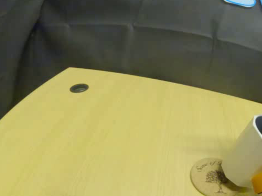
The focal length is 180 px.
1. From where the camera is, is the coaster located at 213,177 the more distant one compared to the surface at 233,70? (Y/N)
N.
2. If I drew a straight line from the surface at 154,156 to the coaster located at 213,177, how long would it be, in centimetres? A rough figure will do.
12
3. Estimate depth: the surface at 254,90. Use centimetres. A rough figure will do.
65
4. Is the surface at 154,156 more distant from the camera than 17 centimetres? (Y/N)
Y.
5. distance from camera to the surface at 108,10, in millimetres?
704
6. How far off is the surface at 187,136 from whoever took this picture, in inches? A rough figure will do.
15
